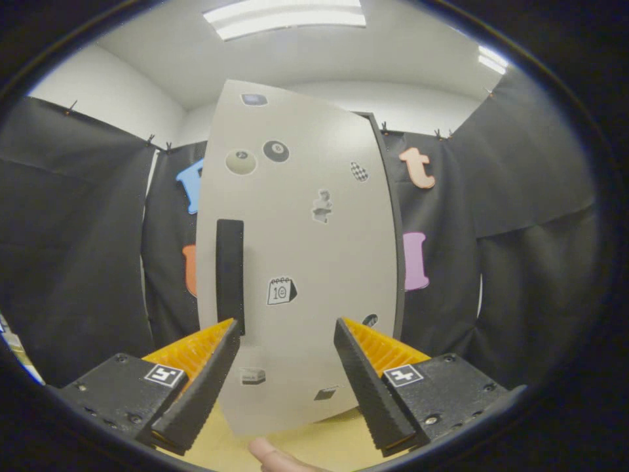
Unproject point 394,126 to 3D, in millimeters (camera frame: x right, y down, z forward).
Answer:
(573, -833, 1157)

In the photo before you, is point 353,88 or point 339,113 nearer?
point 339,113

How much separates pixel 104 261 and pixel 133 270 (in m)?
0.18

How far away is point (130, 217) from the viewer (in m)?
0.74

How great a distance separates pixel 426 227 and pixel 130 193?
5.047 feet

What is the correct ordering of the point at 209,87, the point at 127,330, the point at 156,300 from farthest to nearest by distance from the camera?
the point at 209,87
the point at 156,300
the point at 127,330

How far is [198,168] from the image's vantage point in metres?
0.95

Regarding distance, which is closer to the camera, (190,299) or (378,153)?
(378,153)

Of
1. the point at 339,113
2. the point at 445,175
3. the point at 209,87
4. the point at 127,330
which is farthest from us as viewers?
the point at 209,87

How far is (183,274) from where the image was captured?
83.9 cm

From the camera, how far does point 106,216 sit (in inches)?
23.17

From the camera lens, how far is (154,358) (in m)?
0.07

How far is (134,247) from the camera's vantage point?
752mm

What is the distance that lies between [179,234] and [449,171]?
1.53 metres

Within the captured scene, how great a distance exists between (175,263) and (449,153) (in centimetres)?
168.4

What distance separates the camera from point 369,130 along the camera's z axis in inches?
18.22

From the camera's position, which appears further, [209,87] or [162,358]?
[209,87]

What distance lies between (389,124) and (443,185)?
1.943 ft

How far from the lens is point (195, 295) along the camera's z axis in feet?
2.72

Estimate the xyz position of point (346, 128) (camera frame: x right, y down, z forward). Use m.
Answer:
(0.082, -0.278, 0.416)

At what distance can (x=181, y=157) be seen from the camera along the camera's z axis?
0.96 metres

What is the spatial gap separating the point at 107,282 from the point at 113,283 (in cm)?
3.9

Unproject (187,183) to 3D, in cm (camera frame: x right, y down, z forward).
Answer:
(-66.1, -32.7, 93.5)
